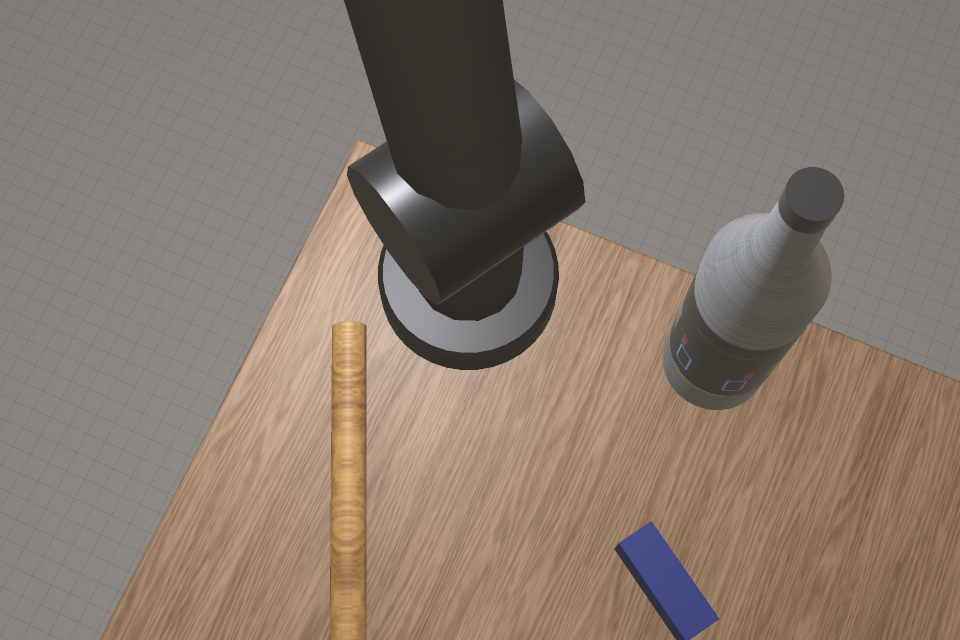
Q1. How far from the camera would you say the spot at pixel (535, 292) is?
(A) 18.1 inches
(B) 9.0 inches
(C) 36.3 inches
(D) 72.9 inches
A1. C

Q2. How far from the camera would you say the block seen at (666, 583) is?
(A) 72.1 inches
(B) 7.6 inches
(C) 16.0 inches
(D) 34.0 inches
A2. D

Q3. How far from the camera would you say the spot at pixel (548, 307) is?
(A) 36.3 inches
(B) 23.4 inches
A3. A

Q4. How far from the camera would you say the bottle seen at (753, 295) is?
(A) 69.3 inches
(B) 44.8 inches
(C) 29.0 inches
A4. C

Q5. How far from the camera would you say the spot at pixel (487, 141) is?
(A) 27.3 inches
(B) 43.0 inches
A5. A

Q6. How far from the camera would you say the spot at pixel (3, 167) is?
(A) 38.3 inches
(B) 68.5 inches
(C) 21.4 inches
(D) 12.0 inches
A6. B

